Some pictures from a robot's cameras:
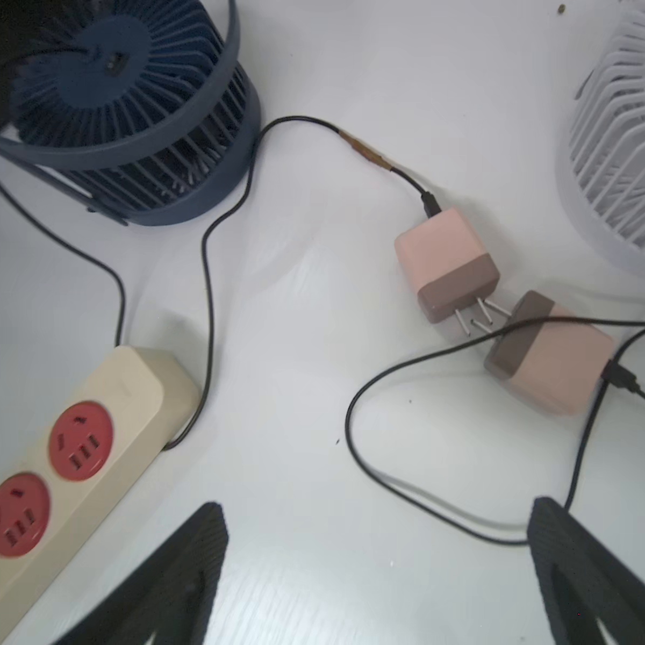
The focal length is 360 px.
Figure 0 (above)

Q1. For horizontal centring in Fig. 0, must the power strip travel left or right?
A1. Right.

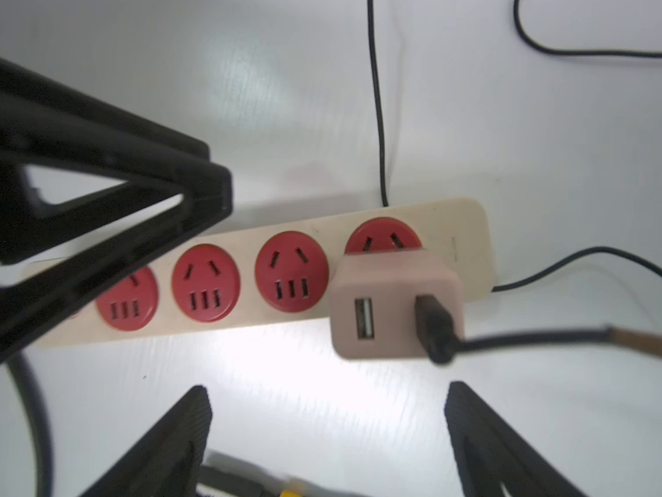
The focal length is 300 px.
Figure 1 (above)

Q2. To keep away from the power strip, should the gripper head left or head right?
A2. Left.

